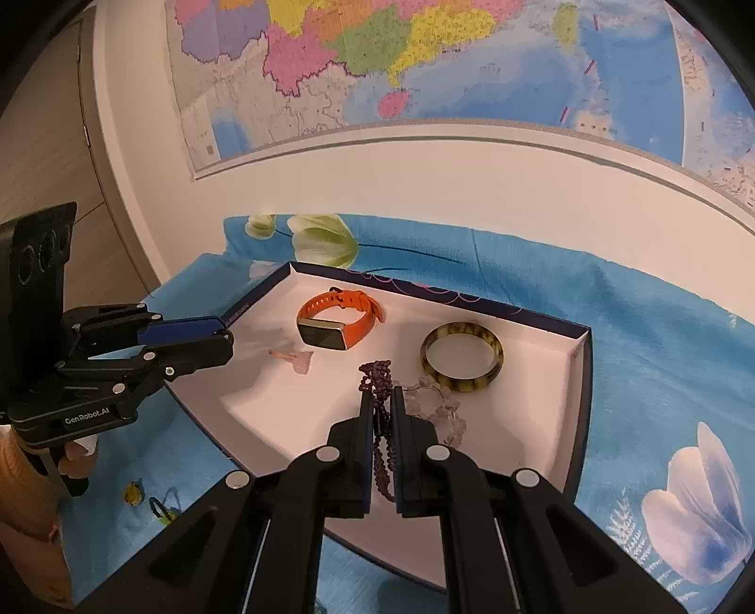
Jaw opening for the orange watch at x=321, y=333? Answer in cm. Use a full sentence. The width across the orange watch at x=321, y=333 works out to 6.7 centimetres.
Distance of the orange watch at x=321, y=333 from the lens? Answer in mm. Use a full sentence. The range from the camera to the orange watch at x=321, y=333 is 224 millimetres.
